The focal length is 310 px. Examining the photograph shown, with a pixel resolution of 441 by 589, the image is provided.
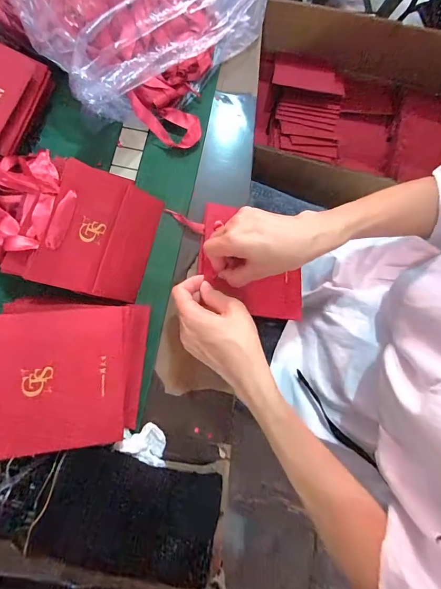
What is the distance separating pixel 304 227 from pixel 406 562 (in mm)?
274

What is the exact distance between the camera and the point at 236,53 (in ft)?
1.370

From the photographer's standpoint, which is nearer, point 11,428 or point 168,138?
point 11,428

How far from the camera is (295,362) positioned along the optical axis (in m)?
0.521

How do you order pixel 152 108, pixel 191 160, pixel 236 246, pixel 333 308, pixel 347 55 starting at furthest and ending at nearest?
pixel 347 55
pixel 333 308
pixel 191 160
pixel 152 108
pixel 236 246

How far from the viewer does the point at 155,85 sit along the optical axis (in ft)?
1.172

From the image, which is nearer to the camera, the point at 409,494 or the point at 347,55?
the point at 409,494

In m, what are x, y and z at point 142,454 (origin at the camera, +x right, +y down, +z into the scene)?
(-0.095, 0.170, 0.410)

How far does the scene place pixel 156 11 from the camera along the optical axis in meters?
0.319

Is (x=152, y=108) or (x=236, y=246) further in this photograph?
(x=152, y=108)

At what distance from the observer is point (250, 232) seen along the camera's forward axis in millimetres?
319

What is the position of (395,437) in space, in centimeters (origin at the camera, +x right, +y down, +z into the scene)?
(17.7, 13.3, 39.3)

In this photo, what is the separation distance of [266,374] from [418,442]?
6.65 inches

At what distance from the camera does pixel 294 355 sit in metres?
0.526

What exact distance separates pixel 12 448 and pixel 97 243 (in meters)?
0.217

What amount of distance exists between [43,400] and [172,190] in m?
0.301

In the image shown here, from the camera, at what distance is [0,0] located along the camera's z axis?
0.298 metres

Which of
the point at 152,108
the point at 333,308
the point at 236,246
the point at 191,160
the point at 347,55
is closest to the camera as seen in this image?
the point at 236,246

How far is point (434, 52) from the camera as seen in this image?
600 mm

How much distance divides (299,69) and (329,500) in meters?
0.773

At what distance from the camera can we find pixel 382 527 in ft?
1.152

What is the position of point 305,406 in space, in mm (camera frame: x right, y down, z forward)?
(109, 134, 488)

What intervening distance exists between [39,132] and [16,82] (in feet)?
0.242
